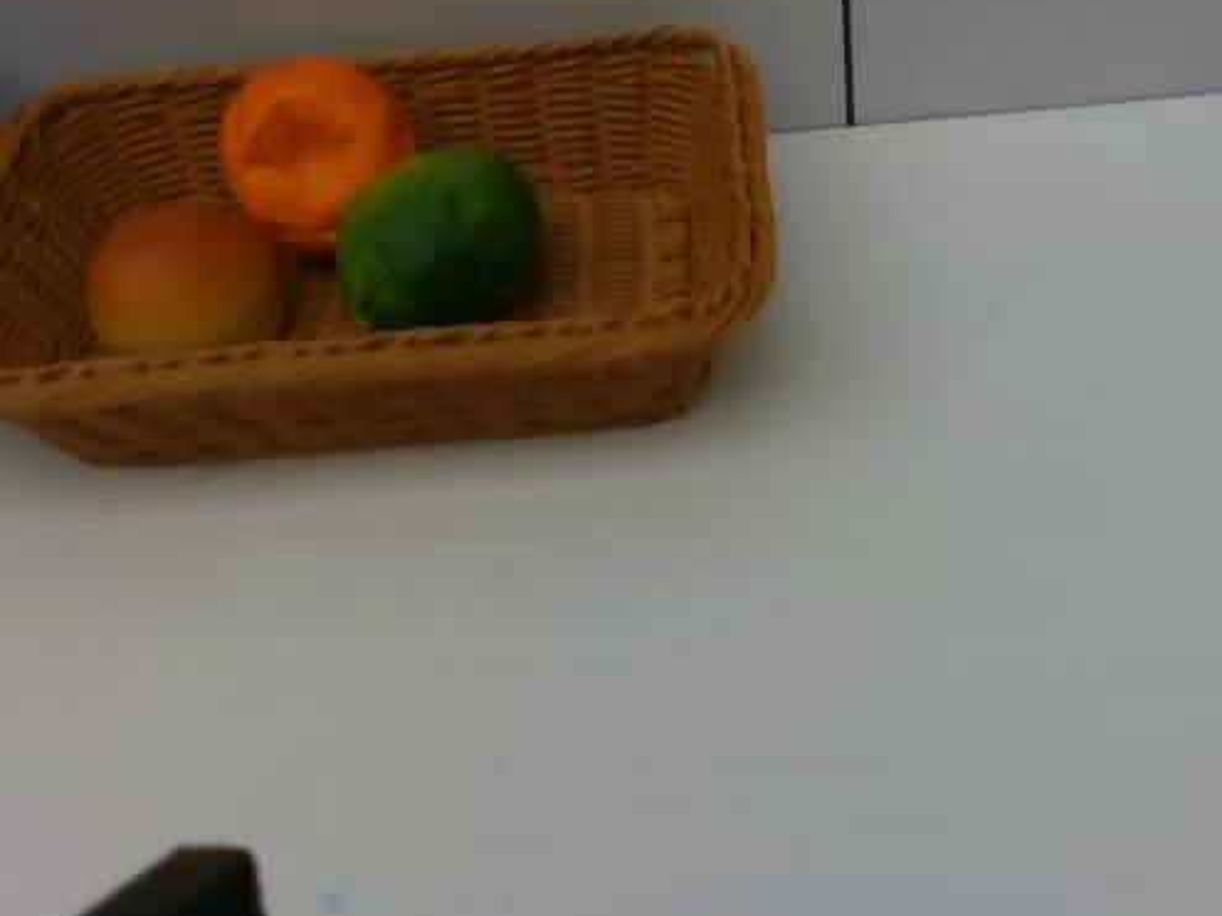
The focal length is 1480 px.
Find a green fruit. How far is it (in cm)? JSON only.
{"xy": [440, 240], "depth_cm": 52.6}
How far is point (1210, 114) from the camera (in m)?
0.67
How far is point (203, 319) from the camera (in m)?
0.54
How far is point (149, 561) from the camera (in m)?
0.52
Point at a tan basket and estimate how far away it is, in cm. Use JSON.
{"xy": [633, 129], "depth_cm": 62.9}
